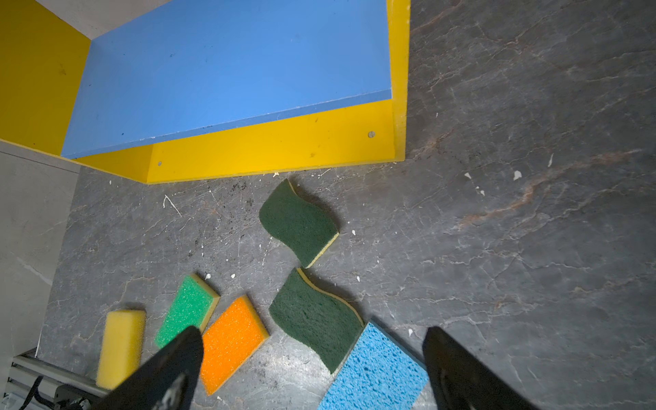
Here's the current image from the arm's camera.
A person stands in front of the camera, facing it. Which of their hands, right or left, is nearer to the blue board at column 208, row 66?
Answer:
right
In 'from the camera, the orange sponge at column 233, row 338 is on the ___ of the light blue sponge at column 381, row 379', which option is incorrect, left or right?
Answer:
right
